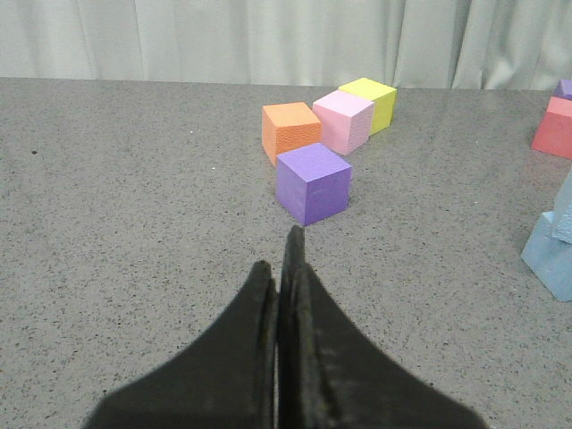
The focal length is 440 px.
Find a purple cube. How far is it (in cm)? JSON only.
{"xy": [313, 176], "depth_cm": 44.6}
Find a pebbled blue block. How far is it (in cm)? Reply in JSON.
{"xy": [547, 254], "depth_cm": 41.1}
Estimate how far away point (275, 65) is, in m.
0.77
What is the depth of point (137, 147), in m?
0.59
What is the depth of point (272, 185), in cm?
53.5
